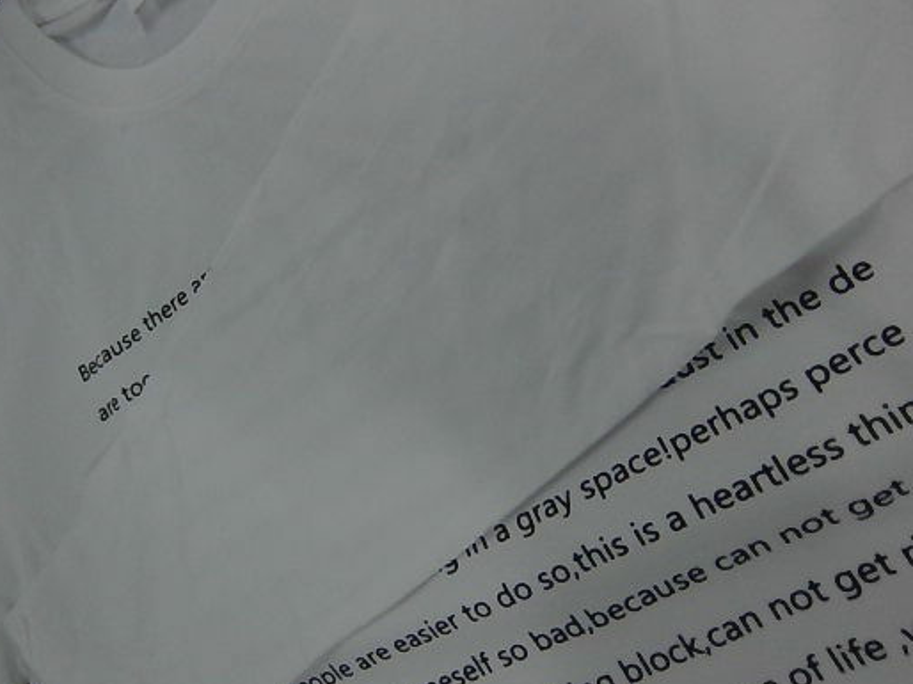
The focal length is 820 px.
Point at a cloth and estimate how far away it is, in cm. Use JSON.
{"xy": [606, 95], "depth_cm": 30.2}
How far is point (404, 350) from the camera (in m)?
0.338
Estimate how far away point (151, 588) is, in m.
0.396
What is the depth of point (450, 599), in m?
0.330
